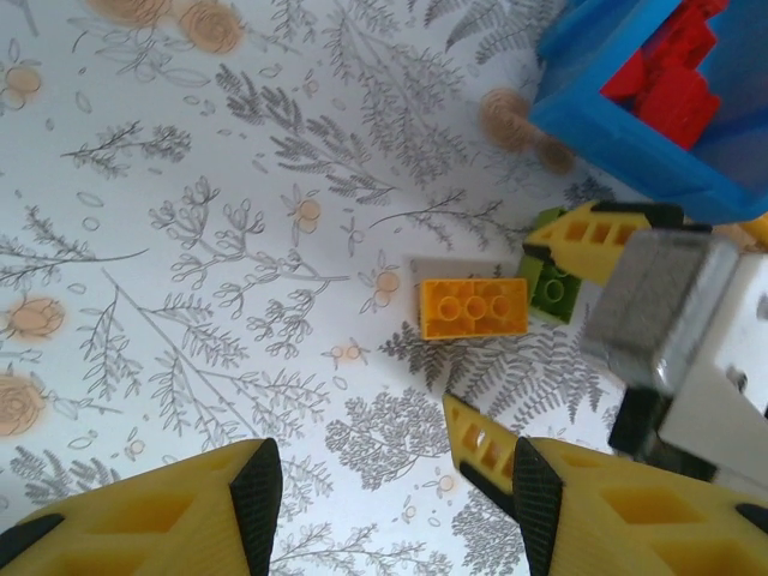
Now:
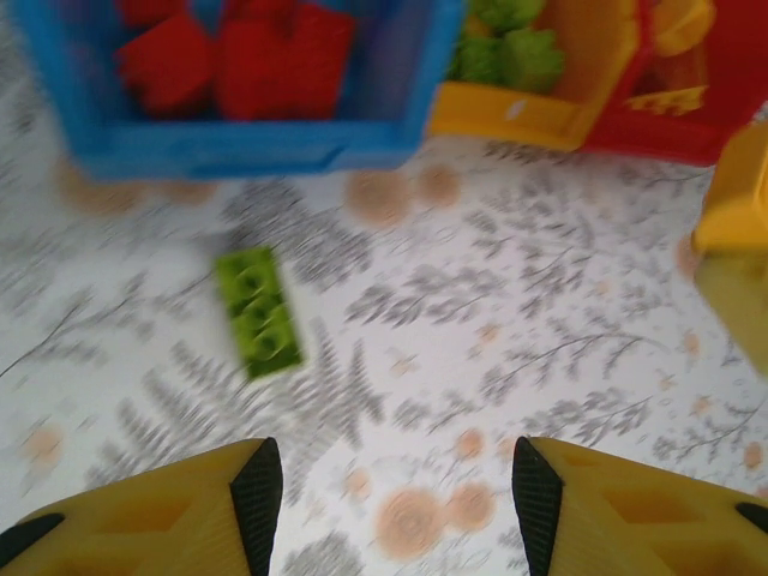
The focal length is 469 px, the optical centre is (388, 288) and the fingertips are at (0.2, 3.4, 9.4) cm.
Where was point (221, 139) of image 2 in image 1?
[649, 138]
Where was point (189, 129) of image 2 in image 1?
[637, 119]
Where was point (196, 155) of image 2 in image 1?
[625, 140]
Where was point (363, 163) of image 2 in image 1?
[710, 206]
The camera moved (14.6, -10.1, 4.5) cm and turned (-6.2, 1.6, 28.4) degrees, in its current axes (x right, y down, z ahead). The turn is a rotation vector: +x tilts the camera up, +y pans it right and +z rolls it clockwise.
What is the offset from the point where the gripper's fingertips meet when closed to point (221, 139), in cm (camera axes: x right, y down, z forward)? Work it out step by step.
Match in image 1: (649, 138)
Lens distortion: small
With the camera's turn undone = (649, 138) rotated by (6.2, -1.6, -28.4) degrees = (527, -26)
Disparity in x = 527 - 221 = 306 px
Pixels from centre = 527 - 388 = 139 px
Depth = (focal length × move right - pixels from centre × move ahead) / disparity = (469 × 14.6 - 139 × 4.5) / 306 = (6847.4 - 625.5) / 306 = 6221.9 / 306 = 20.3 cm
Right of the camera = (x - centre x) × depth / focal length = (221 - 388) × 20.3 / 469 = -7.2 cm
Down from the camera = (y - centre y) × depth / focal length = (139 - 288) × 20.3 / 469 = -6.4 cm
Offset = (right, down, depth) - fingertips = (-7.2, -6.4, 20.3) - (0.2, 3.4, 9.4) = (-7.4, -9.8, 10.9) cm
Would closing now pinch that exact spot? no
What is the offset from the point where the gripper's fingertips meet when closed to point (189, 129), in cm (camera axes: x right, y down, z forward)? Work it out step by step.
Match in image 1: (637, 119)
Lens distortion: small
With the camera's turn undone = (637, 119) rotated by (6.2, -1.6, -28.4) degrees = (508, -39)
Disparity in x = 508 - 189 = 319 px
Pixels from centre = 508 - 388 = 120 px
Depth = (focal length × move right - pixels from centre × move ahead) / disparity = (469 × 14.6 - 120 × 4.5) / 319 = (6847.4 - 540) / 319 = 6307.4 / 319 = 19.8 cm
Right of the camera = (x - centre x) × depth / focal length = (189 - 388) × 19.8 / 469 = -8.4 cm
Down from the camera = (y - centre y) × depth / focal length = (129 - 288) × 19.8 / 469 = -6.7 cm
Offset = (right, down, depth) - fingertips = (-8.4, -6.7, 19.8) - (0.2, 3.4, 9.4) = (-8.6, -10.1, 10.4) cm
Would closing now pinch that exact spot? no
